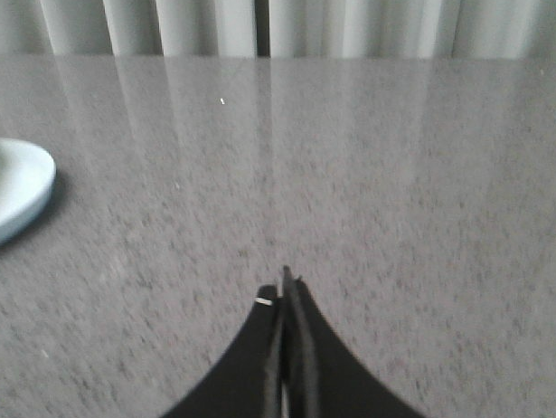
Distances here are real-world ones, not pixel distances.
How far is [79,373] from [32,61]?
63.5 centimetres

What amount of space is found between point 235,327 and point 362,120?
302mm

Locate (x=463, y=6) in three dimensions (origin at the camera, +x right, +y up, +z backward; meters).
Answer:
(0.273, 0.297, -0.653)

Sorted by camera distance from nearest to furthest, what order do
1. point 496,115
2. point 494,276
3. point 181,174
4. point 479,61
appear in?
point 494,276 < point 181,174 < point 496,115 < point 479,61

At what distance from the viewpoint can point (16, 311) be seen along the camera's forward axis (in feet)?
0.820

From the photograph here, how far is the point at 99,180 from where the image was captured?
14.65 inches

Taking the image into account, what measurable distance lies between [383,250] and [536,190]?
0.149 metres

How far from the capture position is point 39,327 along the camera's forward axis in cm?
24.1

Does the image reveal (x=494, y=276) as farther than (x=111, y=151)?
No

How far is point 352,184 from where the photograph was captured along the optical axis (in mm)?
360

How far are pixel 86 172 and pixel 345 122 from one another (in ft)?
0.845

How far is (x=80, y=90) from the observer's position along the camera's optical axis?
0.573 meters

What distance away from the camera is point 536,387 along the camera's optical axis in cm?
20.6

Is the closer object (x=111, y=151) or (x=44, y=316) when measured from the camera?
(x=44, y=316)

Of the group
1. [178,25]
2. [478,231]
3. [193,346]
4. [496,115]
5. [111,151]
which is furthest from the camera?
[178,25]

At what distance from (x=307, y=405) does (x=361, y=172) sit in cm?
32.3

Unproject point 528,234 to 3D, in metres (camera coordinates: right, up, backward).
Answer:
(0.167, -0.017, -0.300)

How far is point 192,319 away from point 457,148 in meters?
0.293

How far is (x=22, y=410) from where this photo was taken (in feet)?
0.661

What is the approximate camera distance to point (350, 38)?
674 mm

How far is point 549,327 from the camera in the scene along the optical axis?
235 mm

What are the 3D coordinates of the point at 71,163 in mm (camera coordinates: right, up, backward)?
(-185, 41, -401)

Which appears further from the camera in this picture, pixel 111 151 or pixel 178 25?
pixel 178 25
